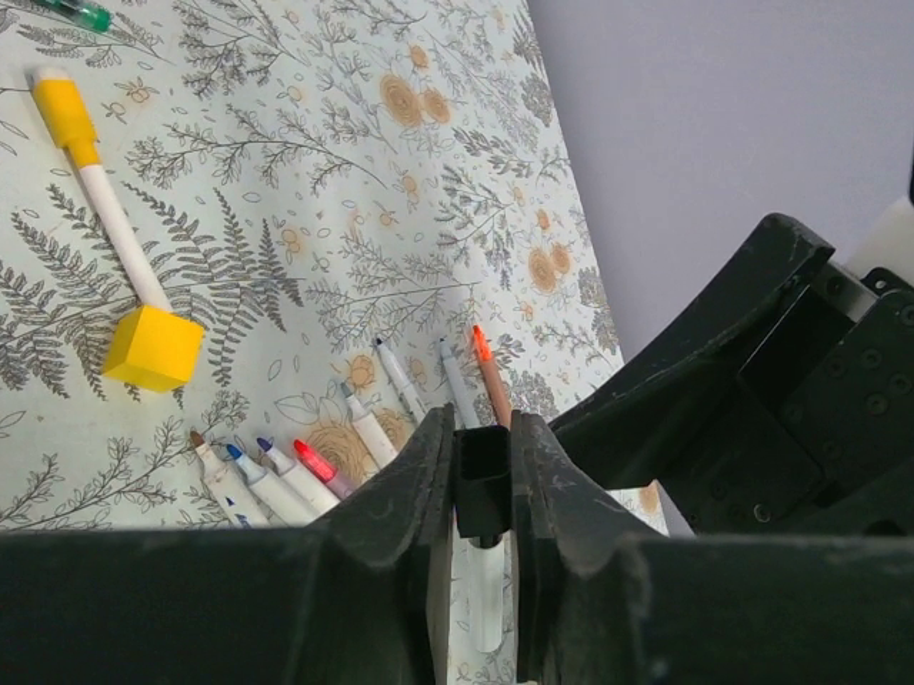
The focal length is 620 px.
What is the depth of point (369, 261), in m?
0.376
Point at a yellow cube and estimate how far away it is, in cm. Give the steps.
Location: (157, 338)
Opposite edges: (142, 388), (167, 313)
Size in pixels = √((167 − 142)² + (388 − 313)²) = 79 px
Physical size ≈ 3.2 cm
Depth = focal length × physical size / size in pixels = 620 × 3.2 / 79 = 25.1 cm
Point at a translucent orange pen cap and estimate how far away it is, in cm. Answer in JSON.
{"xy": [477, 334], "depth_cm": 43.6}
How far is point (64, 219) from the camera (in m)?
0.246
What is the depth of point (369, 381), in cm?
35.3
